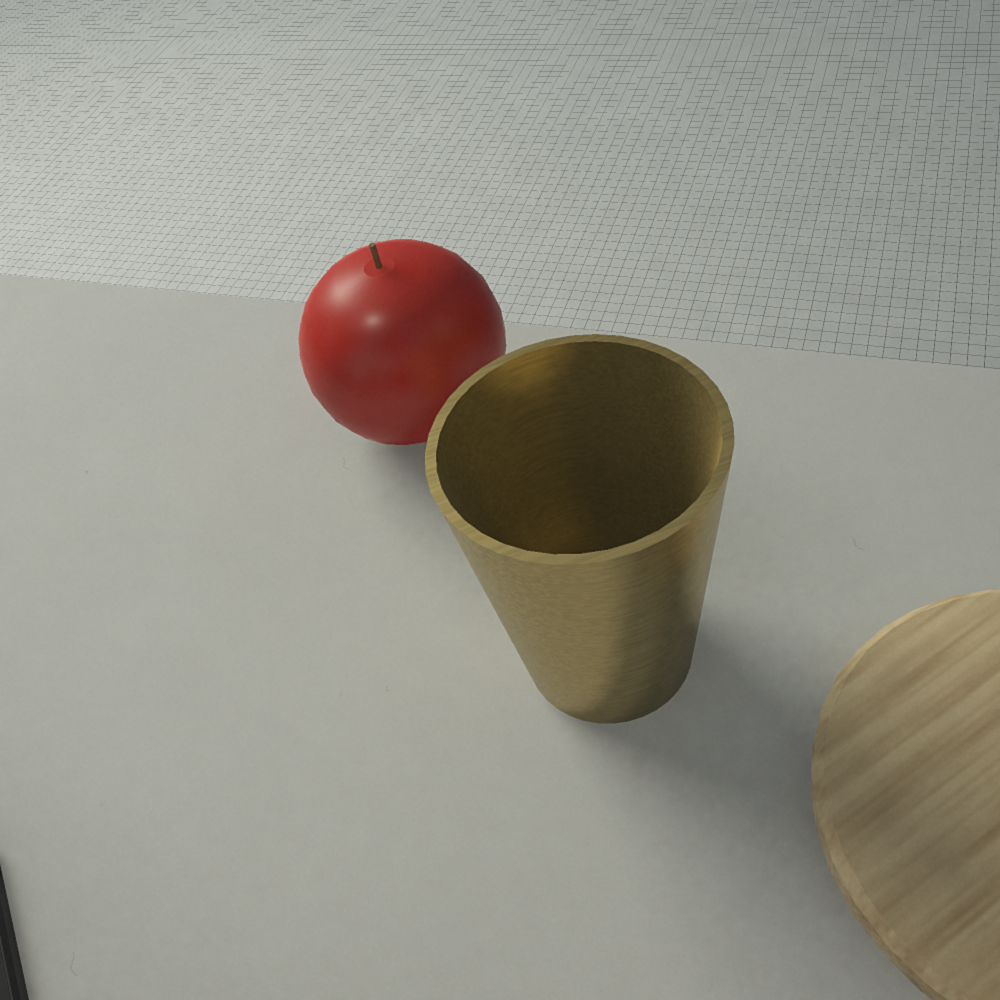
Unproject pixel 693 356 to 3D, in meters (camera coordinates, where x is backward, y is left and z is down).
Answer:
(-0.425, -0.083, -0.061)

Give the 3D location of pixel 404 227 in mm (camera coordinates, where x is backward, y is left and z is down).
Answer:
(-1993, 191, -546)

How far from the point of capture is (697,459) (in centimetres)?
28.4

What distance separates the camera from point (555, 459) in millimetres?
314

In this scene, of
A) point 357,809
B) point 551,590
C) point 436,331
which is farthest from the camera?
point 436,331

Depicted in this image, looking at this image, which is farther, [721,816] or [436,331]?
[436,331]

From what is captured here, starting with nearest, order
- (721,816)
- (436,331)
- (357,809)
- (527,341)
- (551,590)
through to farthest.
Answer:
(551,590), (721,816), (357,809), (436,331), (527,341)

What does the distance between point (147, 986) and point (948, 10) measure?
8.161 feet

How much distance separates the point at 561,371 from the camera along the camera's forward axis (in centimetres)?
29.2

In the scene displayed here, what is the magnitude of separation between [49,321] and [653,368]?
1.221ft

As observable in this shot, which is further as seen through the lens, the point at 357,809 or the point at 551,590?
the point at 357,809

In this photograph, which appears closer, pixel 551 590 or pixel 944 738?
pixel 551 590

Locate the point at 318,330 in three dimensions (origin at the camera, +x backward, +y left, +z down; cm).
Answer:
(-37.4, 6.8, -6.4)

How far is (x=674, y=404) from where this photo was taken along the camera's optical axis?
28.3 cm

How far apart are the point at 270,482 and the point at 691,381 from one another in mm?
212

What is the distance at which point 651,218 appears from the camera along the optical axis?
73.93 inches

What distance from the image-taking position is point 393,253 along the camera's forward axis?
37.9cm

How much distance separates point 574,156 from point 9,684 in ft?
6.175

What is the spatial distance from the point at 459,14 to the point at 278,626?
254.0 cm

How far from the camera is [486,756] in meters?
0.324

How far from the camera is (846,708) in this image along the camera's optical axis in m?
0.299

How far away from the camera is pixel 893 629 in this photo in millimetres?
313
